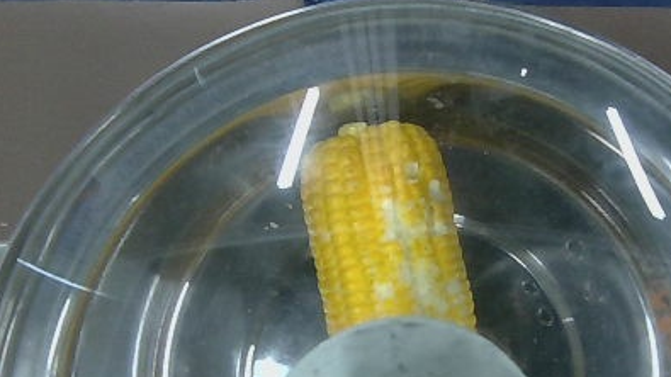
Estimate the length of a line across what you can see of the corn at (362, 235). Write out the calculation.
True span ≈ 4.8 cm
Edge pixels: (312, 246), (452, 218)
Apparent span = √((452 - 312)² + (246 - 218)²) = 143 px
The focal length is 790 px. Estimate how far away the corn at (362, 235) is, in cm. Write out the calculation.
Distance = focal length · true span / apparent span = 790 · 4.8 / 143 = 26.5 cm
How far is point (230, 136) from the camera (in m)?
0.234
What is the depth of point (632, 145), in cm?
22.9
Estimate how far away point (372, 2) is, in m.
0.220
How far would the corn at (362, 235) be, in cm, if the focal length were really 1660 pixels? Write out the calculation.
Distance = focal length · true span / apparent span = 1660 · 4.8 / 143 = 55.7 cm
